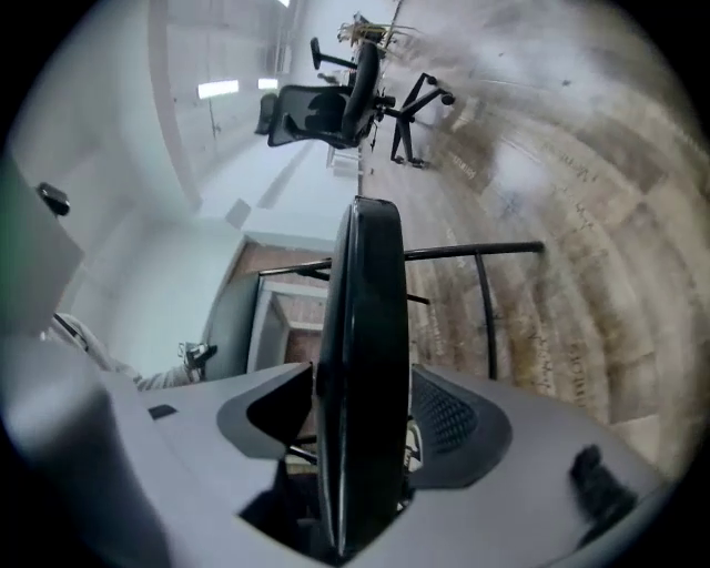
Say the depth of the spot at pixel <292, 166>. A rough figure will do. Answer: 116 in
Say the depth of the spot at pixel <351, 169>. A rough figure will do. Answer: 128 in
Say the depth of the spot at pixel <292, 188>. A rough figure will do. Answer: 103 in
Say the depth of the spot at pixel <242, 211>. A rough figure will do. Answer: 68 in
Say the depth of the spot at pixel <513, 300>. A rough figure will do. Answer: 13 in
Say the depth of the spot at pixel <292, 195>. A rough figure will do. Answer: 98 in
